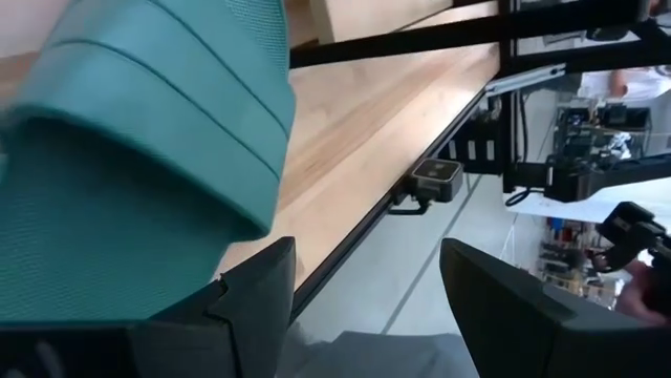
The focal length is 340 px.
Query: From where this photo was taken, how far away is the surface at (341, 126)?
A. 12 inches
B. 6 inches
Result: A. 12 inches
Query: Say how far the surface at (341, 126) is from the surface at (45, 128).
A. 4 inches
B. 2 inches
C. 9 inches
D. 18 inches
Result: C. 9 inches
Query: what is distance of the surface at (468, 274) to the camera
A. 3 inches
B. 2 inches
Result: A. 3 inches
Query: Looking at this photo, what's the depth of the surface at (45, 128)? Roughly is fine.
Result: 4 inches
